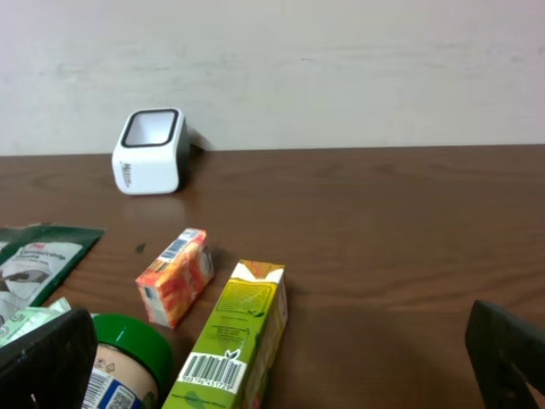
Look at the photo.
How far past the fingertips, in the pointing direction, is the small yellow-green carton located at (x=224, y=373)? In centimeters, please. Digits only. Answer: 7.5
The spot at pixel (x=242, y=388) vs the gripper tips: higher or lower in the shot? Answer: lower
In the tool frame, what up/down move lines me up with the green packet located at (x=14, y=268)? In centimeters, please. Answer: 13.9 down
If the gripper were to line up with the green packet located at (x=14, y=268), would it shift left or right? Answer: left
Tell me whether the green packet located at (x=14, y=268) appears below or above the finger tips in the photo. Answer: above
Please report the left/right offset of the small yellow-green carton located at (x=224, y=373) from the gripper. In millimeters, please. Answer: 28 to the left
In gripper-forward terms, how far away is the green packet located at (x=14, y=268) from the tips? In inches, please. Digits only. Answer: 9.0
